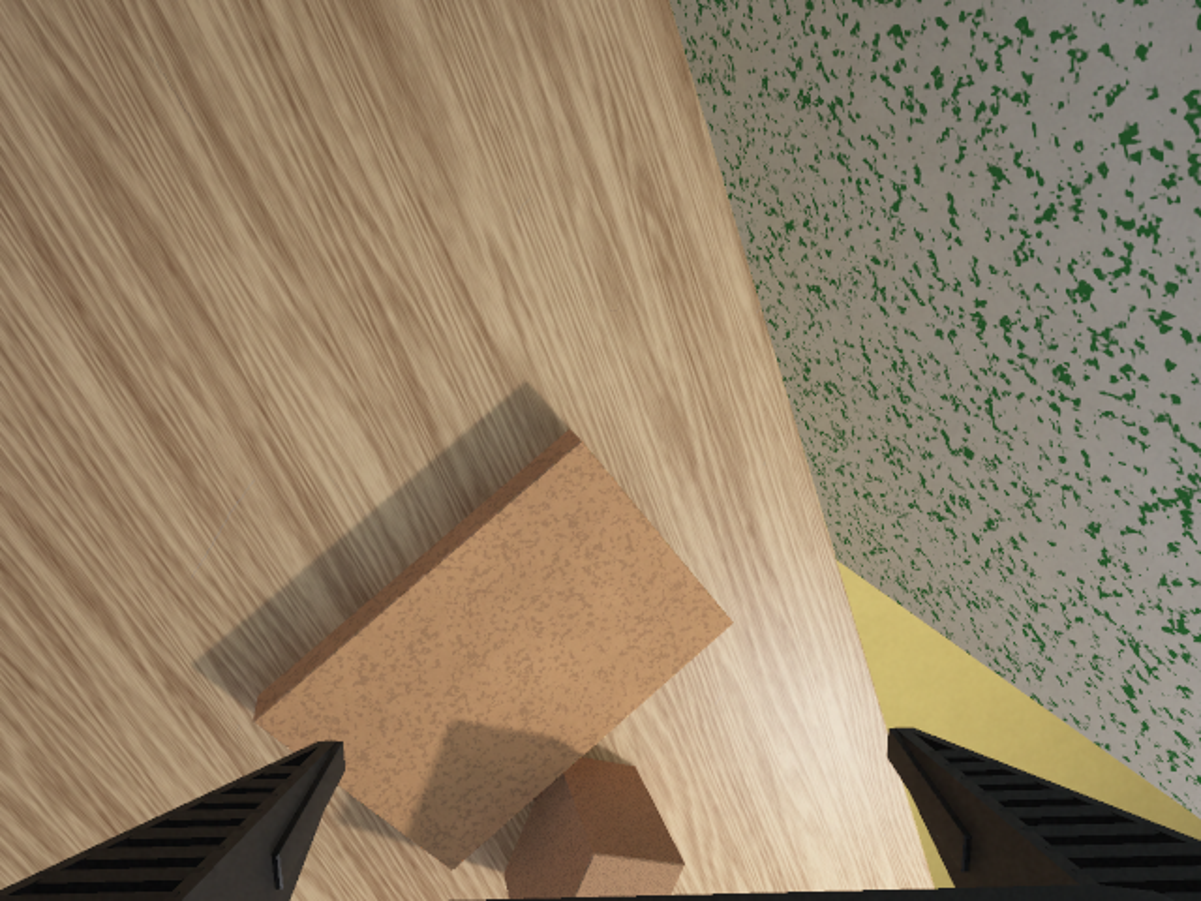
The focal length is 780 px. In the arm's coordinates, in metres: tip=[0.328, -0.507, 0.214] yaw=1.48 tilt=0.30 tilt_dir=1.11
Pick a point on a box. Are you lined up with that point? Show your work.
Box: at (498, 654)
Going straight down, the gripper lands at: (445, 399)
Gap right in the picture ~ 0.017 m
Gap up in the picture ~ -0.138 m
Picture right, in the arm's axes = (cos(yaw), sin(yaw)) = (cos(1.48), sin(1.48)) = (0.091, 0.996)
Picture up, in the arm's axes = (-sin(yaw), cos(yaw)) = (-0.996, 0.091)
Move = gap right * picture right + gap up * picture up = 0.017 * (0.091, 0.996) + (-0.138) * (-0.996, 0.091) = (0.139, 0.004) m
New position = tip + move = (0.328, -0.507) + (0.139, 0.004) = (0.467, -0.503) m
Distance to move = sqrt(0.139**2 + 0.004**2) = 0.139 m
Lined up (within 0.02 m)? 0.139 >= 0.02, so no
